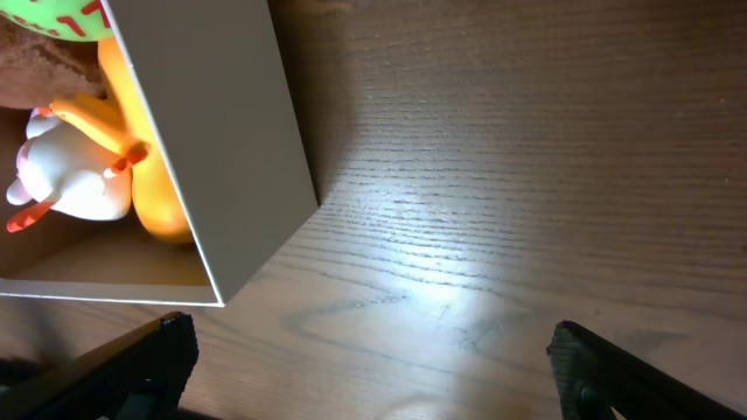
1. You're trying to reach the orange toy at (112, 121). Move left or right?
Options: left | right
left
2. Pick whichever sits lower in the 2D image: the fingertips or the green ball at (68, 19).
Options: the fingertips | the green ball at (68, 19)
the fingertips
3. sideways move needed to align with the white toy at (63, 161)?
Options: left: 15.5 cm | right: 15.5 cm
left: 15.5 cm
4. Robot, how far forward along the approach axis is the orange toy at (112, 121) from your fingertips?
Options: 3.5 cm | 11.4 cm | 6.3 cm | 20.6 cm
11.4 cm
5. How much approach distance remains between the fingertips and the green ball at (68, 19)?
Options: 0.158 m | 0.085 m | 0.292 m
0.085 m
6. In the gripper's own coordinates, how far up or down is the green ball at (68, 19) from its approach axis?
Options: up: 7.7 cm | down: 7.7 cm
up: 7.7 cm
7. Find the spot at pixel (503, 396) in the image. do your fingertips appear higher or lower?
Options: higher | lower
higher
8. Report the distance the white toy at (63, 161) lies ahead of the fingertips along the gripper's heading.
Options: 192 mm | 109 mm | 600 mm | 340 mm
109 mm
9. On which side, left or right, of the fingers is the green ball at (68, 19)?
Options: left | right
left
